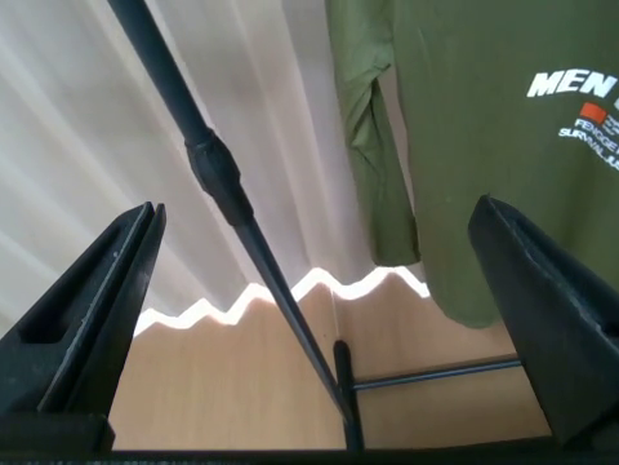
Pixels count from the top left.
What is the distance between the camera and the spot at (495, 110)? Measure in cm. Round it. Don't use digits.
thirty-four centimetres
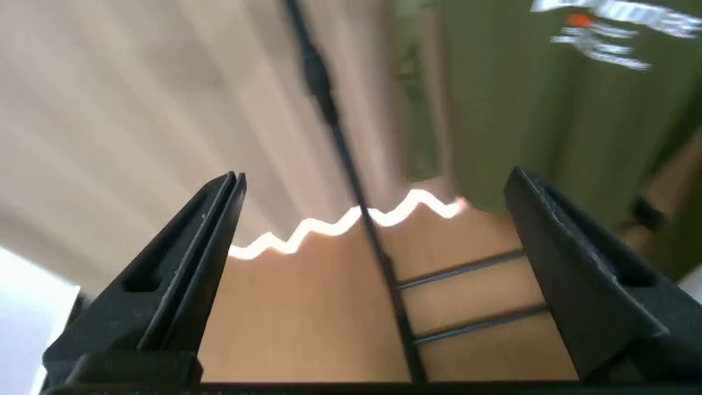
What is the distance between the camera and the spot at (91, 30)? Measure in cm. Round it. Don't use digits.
fifty-eight centimetres
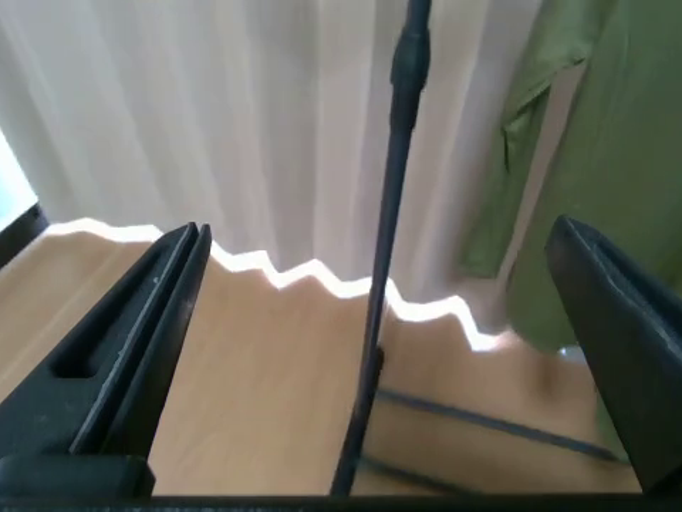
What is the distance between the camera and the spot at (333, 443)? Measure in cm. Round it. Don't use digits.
ninety-one centimetres
